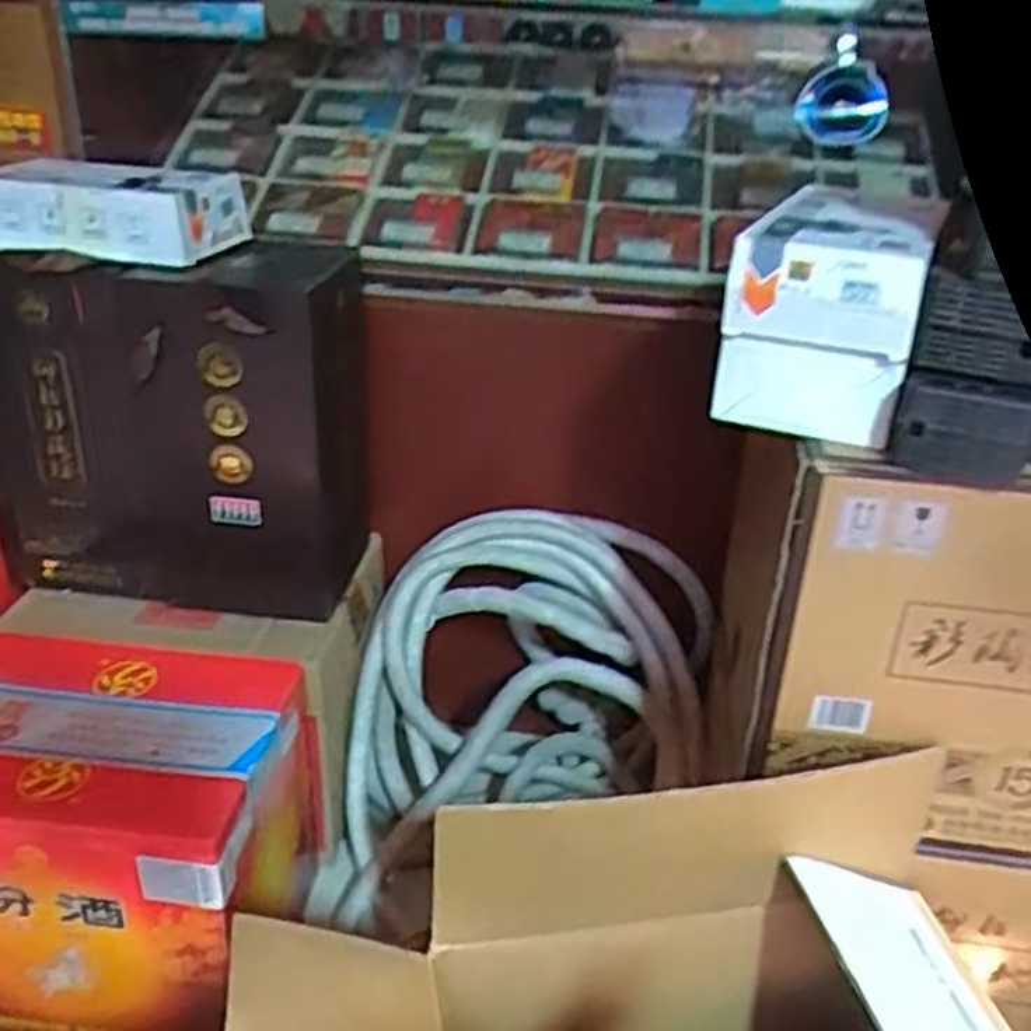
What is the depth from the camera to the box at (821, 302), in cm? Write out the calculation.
Opposite edges: (843, 191), (788, 436)
Actual size parallel to the image plane ≈ 18.1 cm
Apparent size = √((843 - 788)² + (436 - 191)²) = 251 px
Focal length ≈ 1000 px
Depth = focal length × actual size / apparent size = 1000 × 18.1 / 251 = 72.1 cm
